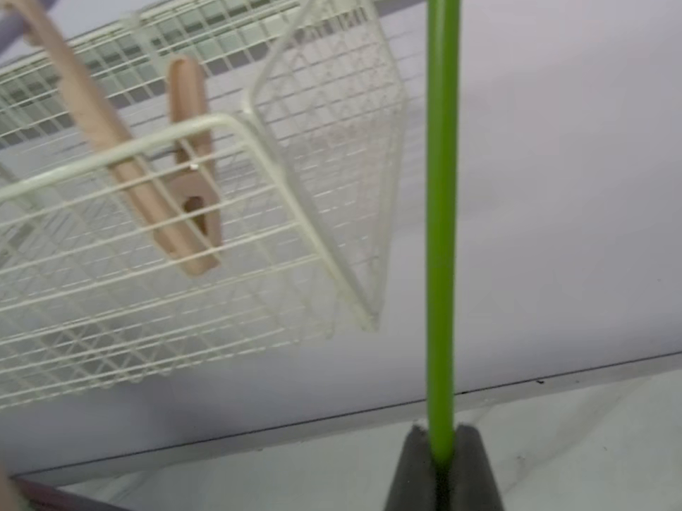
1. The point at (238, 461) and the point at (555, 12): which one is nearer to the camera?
the point at (555, 12)
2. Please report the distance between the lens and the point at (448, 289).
about 0.071 m
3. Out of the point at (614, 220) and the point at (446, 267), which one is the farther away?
the point at (614, 220)
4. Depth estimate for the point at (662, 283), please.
about 0.359 m
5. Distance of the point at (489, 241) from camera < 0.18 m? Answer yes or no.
no
